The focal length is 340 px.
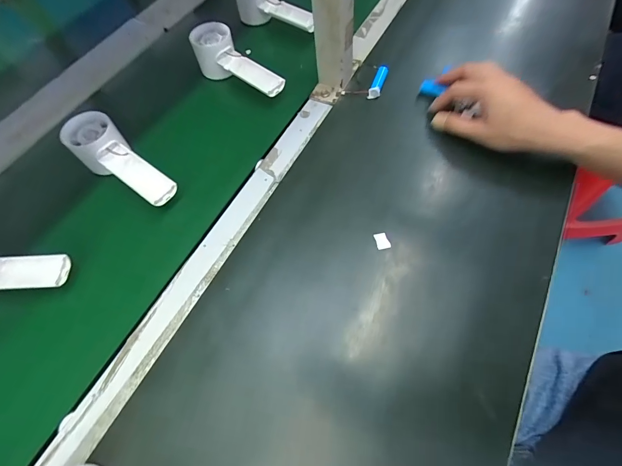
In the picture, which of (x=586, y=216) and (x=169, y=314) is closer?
(x=169, y=314)

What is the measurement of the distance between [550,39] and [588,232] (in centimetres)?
64.5

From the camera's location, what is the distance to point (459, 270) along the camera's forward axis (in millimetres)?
561

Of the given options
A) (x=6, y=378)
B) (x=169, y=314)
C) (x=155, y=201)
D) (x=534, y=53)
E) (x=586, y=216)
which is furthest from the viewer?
(x=586, y=216)

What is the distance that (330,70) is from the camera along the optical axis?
1.466 ft

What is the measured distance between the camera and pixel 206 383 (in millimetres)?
496

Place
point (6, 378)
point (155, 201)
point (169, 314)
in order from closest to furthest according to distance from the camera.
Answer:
point (169, 314)
point (155, 201)
point (6, 378)

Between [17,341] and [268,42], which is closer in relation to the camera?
[17,341]

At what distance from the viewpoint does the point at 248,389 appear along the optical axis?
20.49 inches

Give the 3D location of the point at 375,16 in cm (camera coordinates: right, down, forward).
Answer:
(10.7, -35.9, 55.8)

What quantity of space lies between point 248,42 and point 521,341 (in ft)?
2.306

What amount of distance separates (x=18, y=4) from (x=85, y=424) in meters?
0.872

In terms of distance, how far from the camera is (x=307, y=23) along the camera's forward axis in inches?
20.36

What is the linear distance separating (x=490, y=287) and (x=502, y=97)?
31.6 centimetres

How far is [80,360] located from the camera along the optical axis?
0.480 metres

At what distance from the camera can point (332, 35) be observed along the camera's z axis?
410 millimetres

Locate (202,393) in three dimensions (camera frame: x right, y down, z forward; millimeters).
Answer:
(-159, 235, 493)

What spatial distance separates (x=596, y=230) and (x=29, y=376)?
139.2 cm

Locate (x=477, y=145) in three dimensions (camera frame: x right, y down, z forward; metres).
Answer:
(0.196, -0.103, 0.398)

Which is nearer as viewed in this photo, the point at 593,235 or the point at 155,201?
the point at 155,201

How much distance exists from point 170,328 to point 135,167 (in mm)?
195

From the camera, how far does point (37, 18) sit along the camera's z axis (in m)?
0.740

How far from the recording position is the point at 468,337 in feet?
1.887
